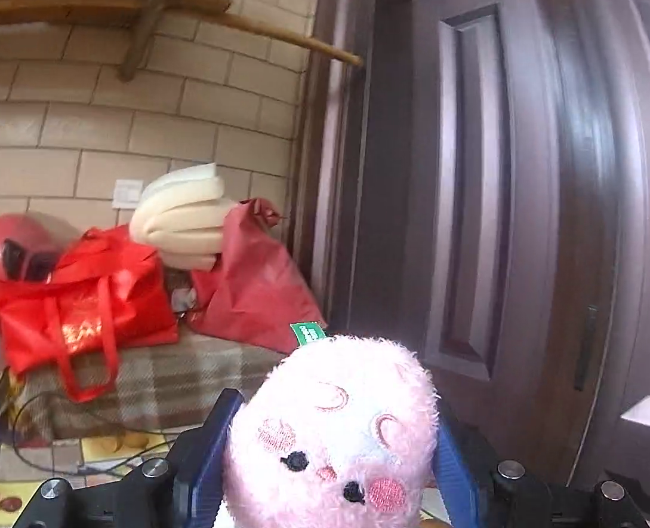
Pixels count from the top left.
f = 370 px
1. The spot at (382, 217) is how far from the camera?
Approximately 957 mm.
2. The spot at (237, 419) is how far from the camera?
Approximately 88 mm.
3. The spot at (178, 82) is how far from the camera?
Approximately 956 mm.
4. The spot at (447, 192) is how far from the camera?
Approximately 905 mm.
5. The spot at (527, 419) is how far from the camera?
Approximately 546 mm.
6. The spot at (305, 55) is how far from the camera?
Approximately 1216 mm.
